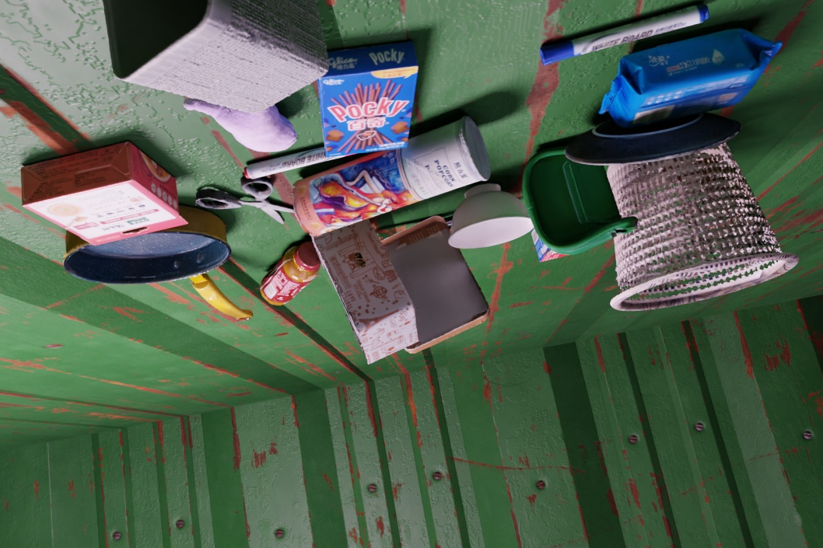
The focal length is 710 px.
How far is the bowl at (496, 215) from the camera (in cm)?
96.3
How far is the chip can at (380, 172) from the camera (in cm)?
78.6
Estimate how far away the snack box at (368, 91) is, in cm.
66.2
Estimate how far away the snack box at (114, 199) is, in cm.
73.0
